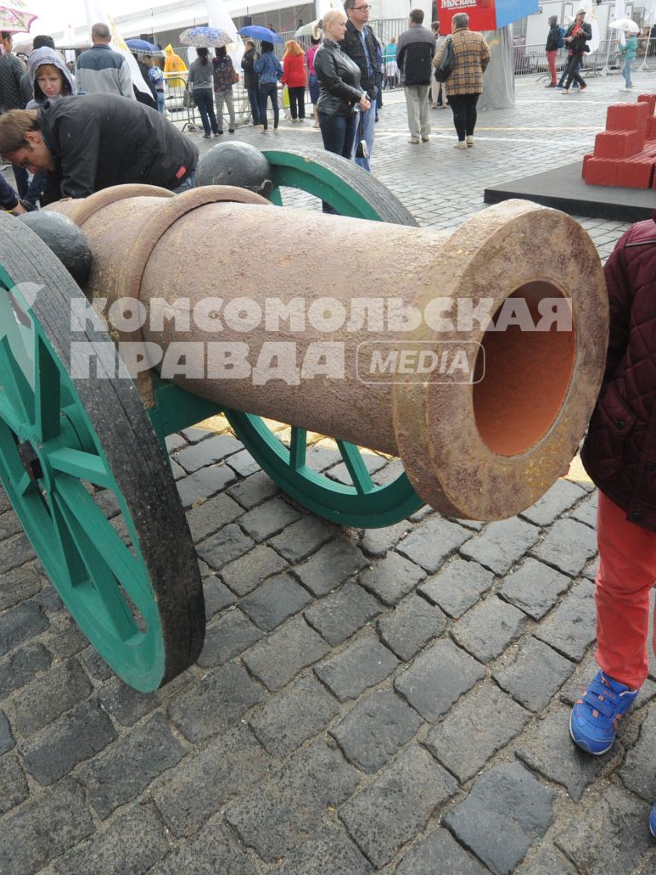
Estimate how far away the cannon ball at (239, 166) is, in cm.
235.2
